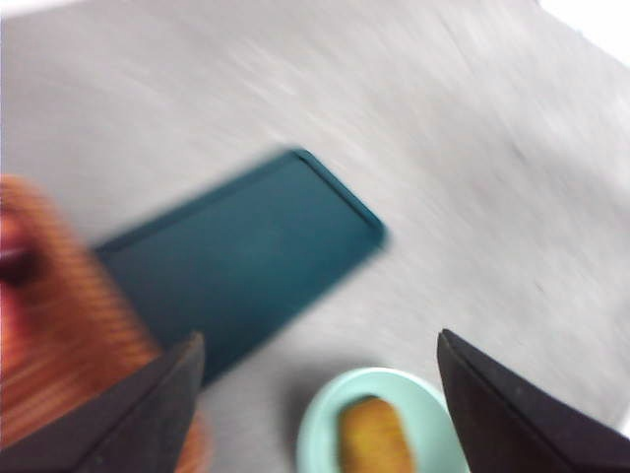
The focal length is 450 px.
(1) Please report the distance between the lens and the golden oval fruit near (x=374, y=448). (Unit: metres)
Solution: 0.316
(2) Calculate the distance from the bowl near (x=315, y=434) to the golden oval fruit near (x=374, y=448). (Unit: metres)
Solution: 0.054
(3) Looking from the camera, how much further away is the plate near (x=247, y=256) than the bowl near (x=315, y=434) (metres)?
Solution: 0.073
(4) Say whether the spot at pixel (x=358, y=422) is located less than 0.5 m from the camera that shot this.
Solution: Yes
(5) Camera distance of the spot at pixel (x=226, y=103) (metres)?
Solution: 0.528
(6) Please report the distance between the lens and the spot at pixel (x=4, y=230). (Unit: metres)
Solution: 0.331
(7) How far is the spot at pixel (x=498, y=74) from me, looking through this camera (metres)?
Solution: 0.660
